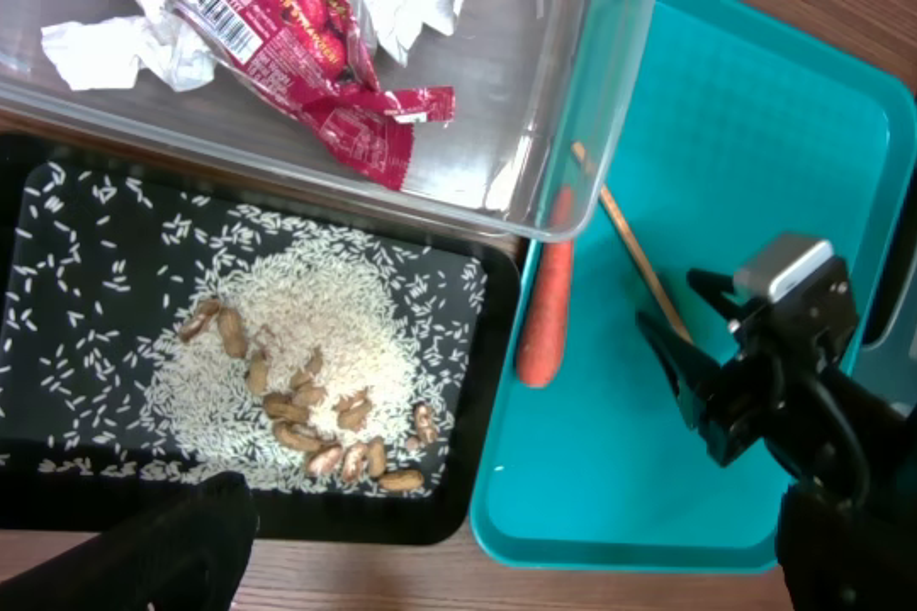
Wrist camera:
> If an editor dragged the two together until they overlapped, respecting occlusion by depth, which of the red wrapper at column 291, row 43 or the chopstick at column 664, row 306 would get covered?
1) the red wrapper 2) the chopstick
2) the chopstick
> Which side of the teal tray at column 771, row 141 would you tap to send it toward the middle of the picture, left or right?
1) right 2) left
1) right
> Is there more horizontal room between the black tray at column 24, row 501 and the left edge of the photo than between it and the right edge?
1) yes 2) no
2) no
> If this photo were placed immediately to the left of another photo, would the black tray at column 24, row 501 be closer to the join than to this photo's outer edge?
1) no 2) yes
1) no
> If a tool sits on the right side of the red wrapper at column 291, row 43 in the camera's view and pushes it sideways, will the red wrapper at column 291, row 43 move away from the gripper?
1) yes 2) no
1) yes
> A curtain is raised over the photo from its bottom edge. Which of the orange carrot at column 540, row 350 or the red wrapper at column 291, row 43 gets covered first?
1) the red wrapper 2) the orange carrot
2) the orange carrot
